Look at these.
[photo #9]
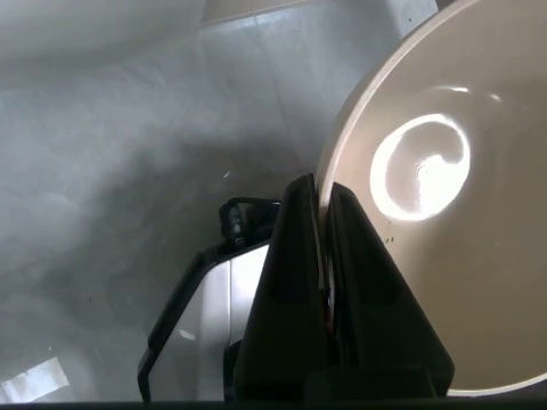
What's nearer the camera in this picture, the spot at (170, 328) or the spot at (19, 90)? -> The spot at (170, 328)
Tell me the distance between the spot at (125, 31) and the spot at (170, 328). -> 31.4cm
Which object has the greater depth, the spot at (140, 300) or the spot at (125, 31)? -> The spot at (140, 300)
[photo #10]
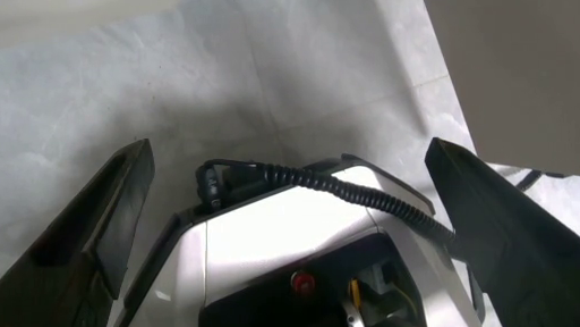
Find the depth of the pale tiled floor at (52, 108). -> 53.3cm
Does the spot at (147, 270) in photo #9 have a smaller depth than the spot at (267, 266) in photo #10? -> No
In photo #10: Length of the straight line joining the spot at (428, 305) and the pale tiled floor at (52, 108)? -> 61.5cm
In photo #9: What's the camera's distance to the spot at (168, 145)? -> 60.4cm
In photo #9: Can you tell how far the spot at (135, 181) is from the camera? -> 59.9cm
